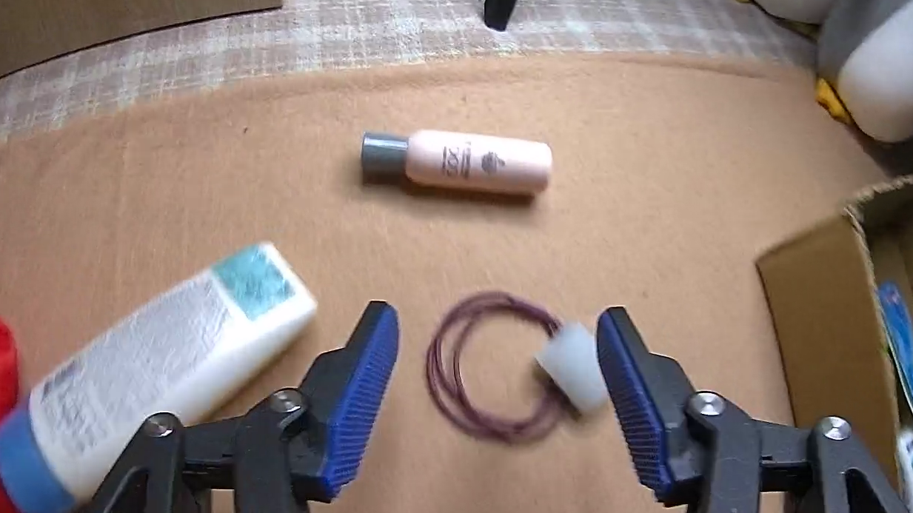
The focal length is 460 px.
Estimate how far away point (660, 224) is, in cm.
19.7
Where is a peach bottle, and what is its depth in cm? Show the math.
Position in the image: (455, 160)
Edge pixels: (361, 151), (551, 169)
Span in pixels = √((551 - 361)² + (169 - 151)²) = 191 px
Physical span ≈ 7.2 cm
Depth = focal length · physical span / span in pixels = 460 · 7.2 / 191 = 17.3 cm
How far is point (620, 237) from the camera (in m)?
0.190
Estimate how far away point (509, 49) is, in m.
0.222
